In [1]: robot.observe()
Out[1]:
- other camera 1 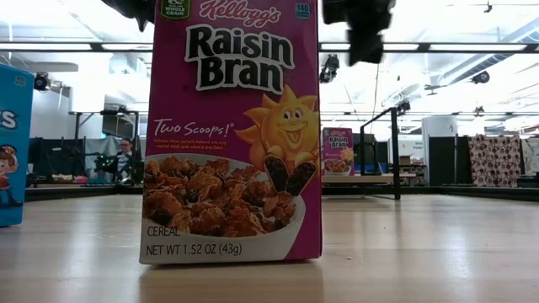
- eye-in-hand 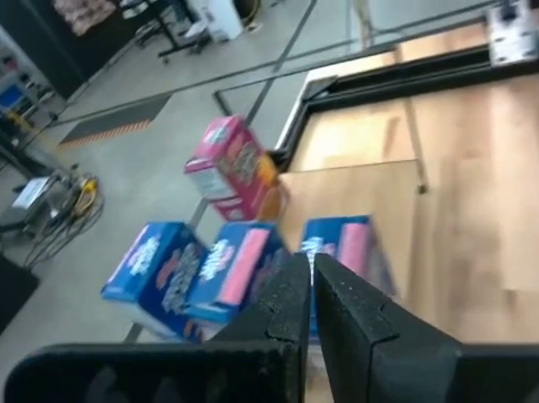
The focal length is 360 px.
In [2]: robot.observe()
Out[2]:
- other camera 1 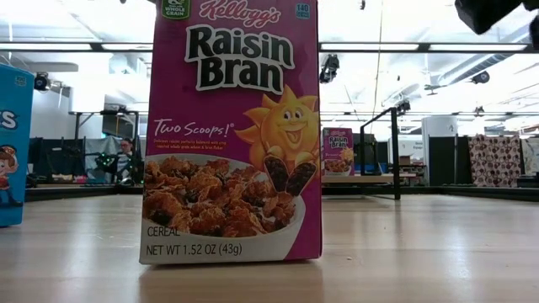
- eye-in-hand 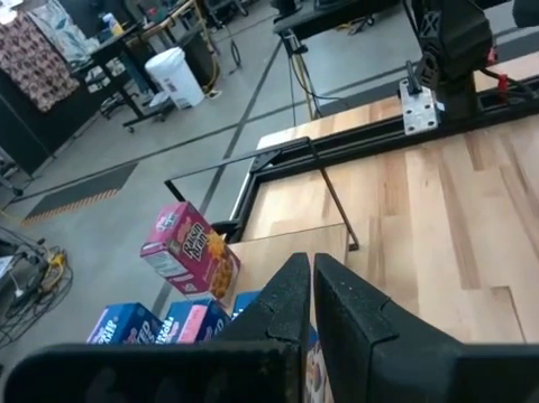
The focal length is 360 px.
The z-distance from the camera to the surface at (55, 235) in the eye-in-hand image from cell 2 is 3.243 meters.
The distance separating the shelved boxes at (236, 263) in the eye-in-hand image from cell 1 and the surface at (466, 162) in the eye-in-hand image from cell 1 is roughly 0.328 meters.
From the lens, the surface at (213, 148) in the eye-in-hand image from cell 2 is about 3.119 meters away.
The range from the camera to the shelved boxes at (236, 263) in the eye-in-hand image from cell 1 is 0.226 meters.
